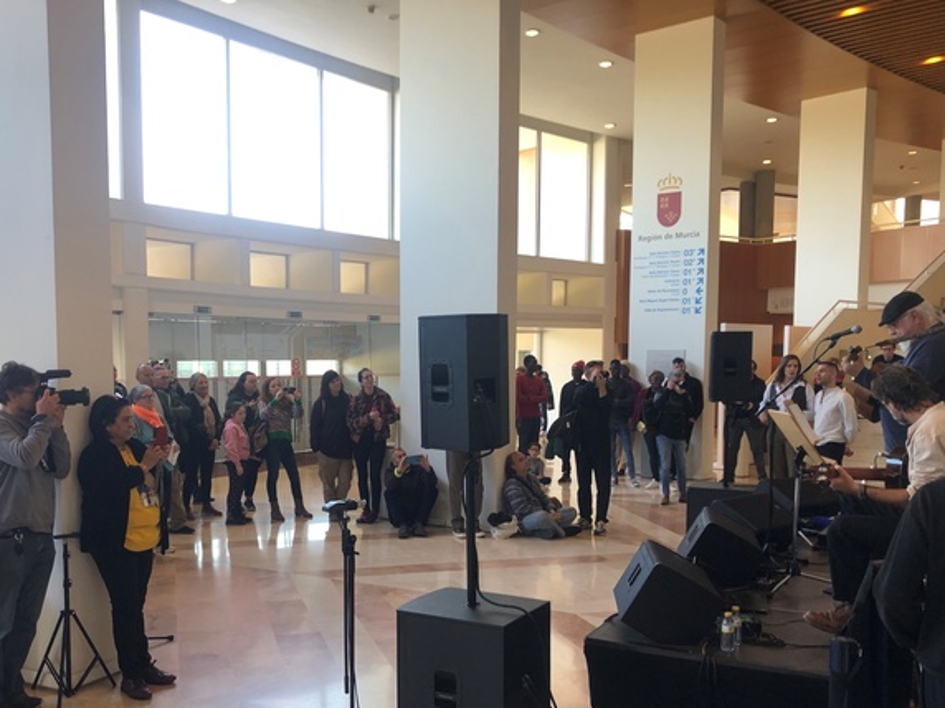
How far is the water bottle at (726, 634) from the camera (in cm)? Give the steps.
Opposite edges: (728, 611), (728, 652)
True size ~ 17.6 cm
Size in pixels = 652 - 611 = 41 px
Focal length ~ 930 px
Depth = focal length * true size / size in pixels = 930 * 17.6 / 41 = 399.2 cm
